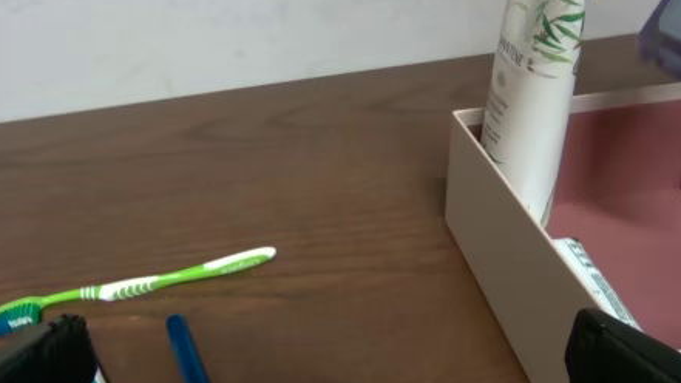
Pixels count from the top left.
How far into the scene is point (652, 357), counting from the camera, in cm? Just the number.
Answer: 7.5
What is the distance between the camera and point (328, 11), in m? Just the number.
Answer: 0.572
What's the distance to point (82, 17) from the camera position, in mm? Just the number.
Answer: 517
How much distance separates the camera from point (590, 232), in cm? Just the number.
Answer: 36.4
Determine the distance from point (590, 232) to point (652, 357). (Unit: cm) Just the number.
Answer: 31.7
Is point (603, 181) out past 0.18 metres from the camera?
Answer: Yes
